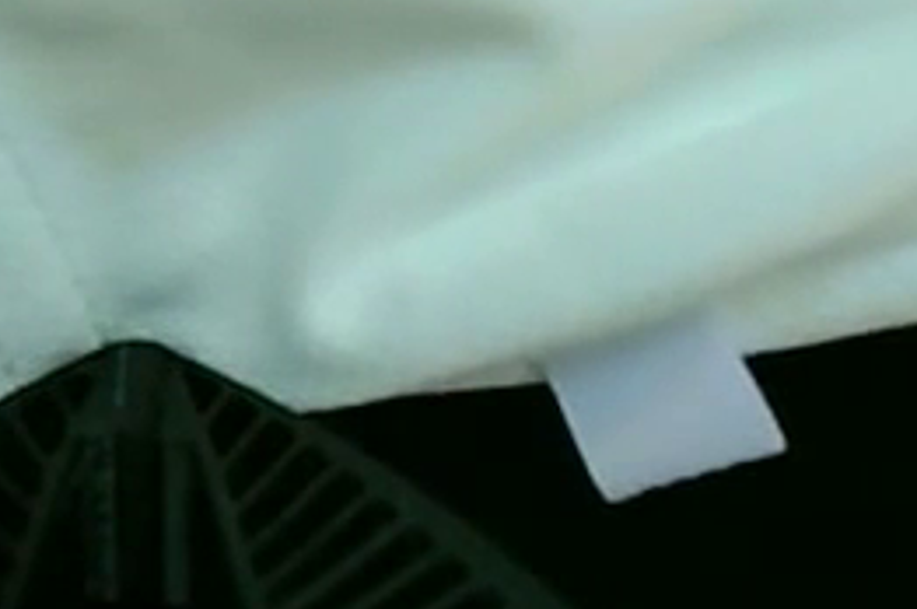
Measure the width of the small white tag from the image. Around 17 mm across.
